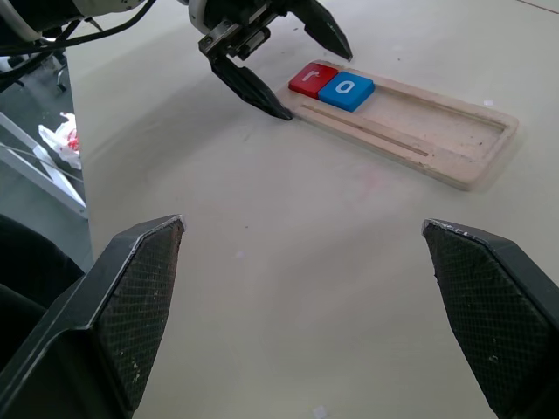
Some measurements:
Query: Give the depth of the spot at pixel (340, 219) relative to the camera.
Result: 8 in
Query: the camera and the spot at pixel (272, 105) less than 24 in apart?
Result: yes
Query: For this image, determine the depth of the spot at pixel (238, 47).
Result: 11 in
